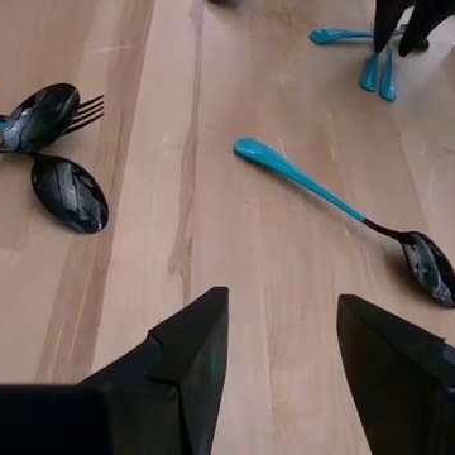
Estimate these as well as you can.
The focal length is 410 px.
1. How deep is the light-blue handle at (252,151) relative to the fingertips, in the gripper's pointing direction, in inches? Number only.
8.2
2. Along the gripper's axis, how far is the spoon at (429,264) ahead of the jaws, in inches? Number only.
6.3
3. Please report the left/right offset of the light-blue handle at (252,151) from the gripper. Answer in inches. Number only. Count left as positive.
0.3
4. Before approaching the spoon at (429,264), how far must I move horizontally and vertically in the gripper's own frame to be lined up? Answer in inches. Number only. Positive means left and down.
-4.5, 2.6
